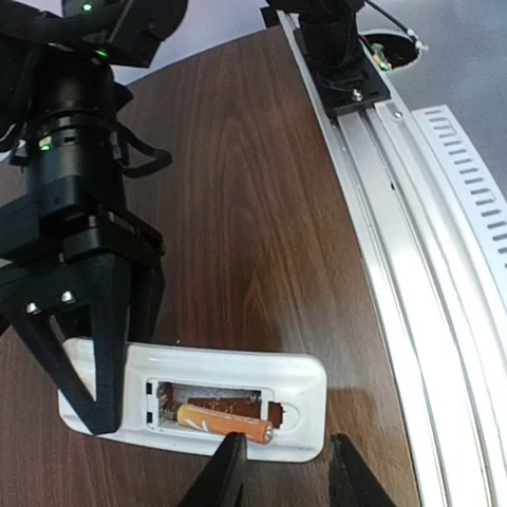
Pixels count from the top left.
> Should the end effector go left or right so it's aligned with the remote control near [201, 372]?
Going by the photo, left.
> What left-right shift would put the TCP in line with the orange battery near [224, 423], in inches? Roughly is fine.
Maybe 1 in to the left.
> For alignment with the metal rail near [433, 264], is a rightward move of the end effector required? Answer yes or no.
yes
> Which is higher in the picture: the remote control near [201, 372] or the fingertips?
In the picture, the remote control near [201, 372] appears higher than the fingertips.
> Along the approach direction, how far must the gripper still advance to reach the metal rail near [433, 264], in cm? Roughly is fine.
Looks like 16 cm.
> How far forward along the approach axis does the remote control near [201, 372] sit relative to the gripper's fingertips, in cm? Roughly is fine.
Around 5 cm to go.
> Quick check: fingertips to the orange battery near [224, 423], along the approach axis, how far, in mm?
34 mm along the approach axis.
